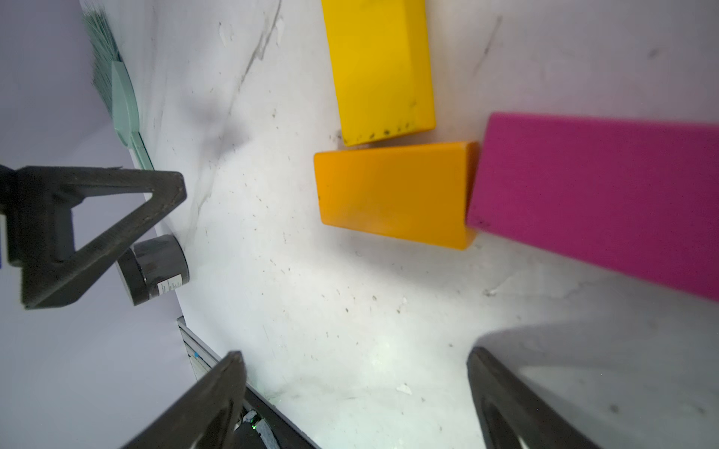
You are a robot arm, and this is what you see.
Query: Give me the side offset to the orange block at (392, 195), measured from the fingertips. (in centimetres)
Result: 1.2 cm right
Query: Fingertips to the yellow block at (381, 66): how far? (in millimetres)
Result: about 96 mm
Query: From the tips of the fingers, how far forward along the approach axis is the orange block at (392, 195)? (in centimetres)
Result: about 1.6 cm
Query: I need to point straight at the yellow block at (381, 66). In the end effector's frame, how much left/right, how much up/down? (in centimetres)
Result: 0.7 cm right, 9.2 cm up
